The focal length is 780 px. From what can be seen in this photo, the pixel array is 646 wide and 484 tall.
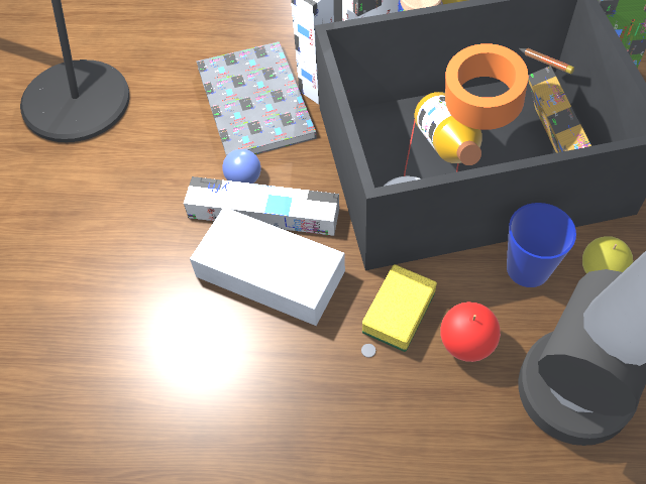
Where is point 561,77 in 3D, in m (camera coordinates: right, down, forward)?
(0.380, -0.263, 1.221)

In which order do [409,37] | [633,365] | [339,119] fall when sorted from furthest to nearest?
[409,37], [339,119], [633,365]

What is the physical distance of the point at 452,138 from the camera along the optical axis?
103.4cm

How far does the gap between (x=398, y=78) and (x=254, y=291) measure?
40.6 cm

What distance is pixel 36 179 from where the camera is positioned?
1.161 m

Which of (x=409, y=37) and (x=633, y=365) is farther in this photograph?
(x=409, y=37)

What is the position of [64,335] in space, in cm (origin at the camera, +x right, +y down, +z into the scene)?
(-33.4, 12.1, 102.5)

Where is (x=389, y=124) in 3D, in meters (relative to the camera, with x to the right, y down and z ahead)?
(0.102, -0.181, 1.192)

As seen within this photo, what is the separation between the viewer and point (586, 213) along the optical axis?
105.7 centimetres

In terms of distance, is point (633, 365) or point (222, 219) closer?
point (633, 365)

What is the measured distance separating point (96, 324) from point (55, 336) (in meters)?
0.053

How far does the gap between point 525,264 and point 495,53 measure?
285 mm

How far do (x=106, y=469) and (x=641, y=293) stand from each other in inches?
24.89

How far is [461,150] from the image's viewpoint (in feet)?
3.325

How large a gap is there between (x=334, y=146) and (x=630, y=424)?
543mm

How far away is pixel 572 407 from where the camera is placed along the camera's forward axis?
0.904 meters

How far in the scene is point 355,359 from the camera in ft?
3.250

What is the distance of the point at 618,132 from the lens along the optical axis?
42.19 inches

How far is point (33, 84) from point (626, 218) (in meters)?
0.920

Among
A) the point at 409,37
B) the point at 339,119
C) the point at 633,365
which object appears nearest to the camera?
the point at 633,365

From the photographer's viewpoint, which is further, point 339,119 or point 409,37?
point 409,37

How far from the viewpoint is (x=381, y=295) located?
1002 mm

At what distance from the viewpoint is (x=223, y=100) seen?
121.1 cm
